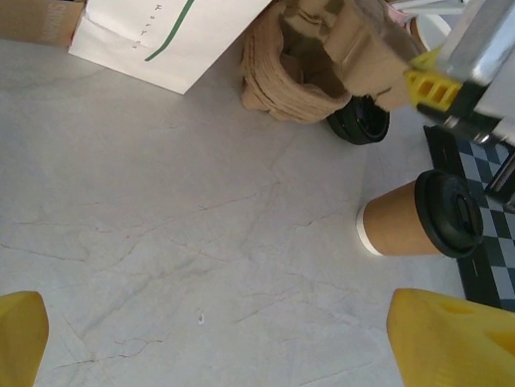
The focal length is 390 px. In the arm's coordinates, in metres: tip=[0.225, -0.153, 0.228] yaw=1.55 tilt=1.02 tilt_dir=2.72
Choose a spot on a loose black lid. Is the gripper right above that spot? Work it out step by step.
Loose black lid: at (360, 119)
Spot straight below the gripper: (44, 335)
Error right in the picture ≈ 0.304 m
Error up in the picture ≈ 0.235 m
Picture right, in the arm's axes = (cos(yaw), sin(yaw)) = (cos(1.55), sin(1.55)) = (0.021, 1.000)
Picture up, in the arm's axes = (-sin(yaw), cos(yaw)) = (-1.000, 0.021)
Move = error right * picture right + error up * picture up = 0.304 * (0.021, 1.000) + 0.235 * (-1.000, 0.021) = (-0.229, 0.309) m
Target = tip + move = (0.225, -0.153) + (-0.229, 0.309) = (-0.004, 0.156) m
Distance to move = sqrt((-0.229)^2 + 0.309^2) = 0.385 m
Lined up (within 0.02 m)? 0.385 >= 0.02, so no
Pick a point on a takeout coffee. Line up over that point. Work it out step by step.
Takeout coffee: at (418, 217)
Spot straight below the gripper: (44, 335)
Error right in the picture ≈ 0.303 m
Error up in the picture ≈ 0.103 m
Picture right, in the arm's axes = (cos(yaw), sin(yaw)) = (cos(1.55), sin(1.55)) = (0.021, 1.000)
Picture up, in the arm's axes = (-sin(yaw), cos(yaw)) = (-1.000, 0.021)
Move = error right * picture right + error up * picture up = 0.303 * (0.021, 1.000) + 0.103 * (-1.000, 0.021) = (-0.097, 0.305) m
Target = tip + move = (0.225, -0.153) + (-0.097, 0.305) = (0.128, 0.152) m
Distance to move = sqrt((-0.097)^2 + 0.305^2) = 0.320 m
Lined up before moving (within 0.02 m)? 0.320 >= 0.02, so no
